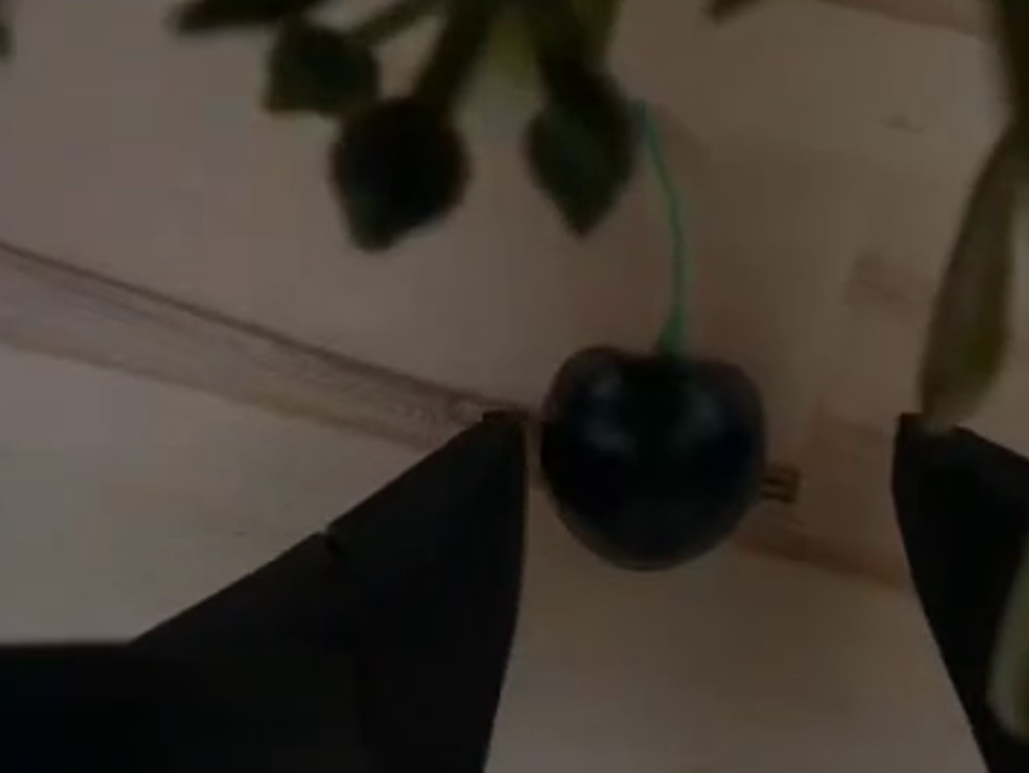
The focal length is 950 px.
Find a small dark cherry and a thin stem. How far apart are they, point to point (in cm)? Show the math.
Small dark cherry: at (652, 428), depth ≈ 10.4 cm
Thin stem: at (684, 260), depth ≈ 12.2 cm
Offset in the image plane ≈ 2.0 cm
Depth offset = 12.2 - 10.4 = 1.8 cm
Total distance = sqrt(offset in the image plane^2 + depth offset^2) = sqrt(2.0^2 + 1.8^2) = 2.7 cm
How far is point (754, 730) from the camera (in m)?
0.120
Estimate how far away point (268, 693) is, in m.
0.048
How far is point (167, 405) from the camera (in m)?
0.125
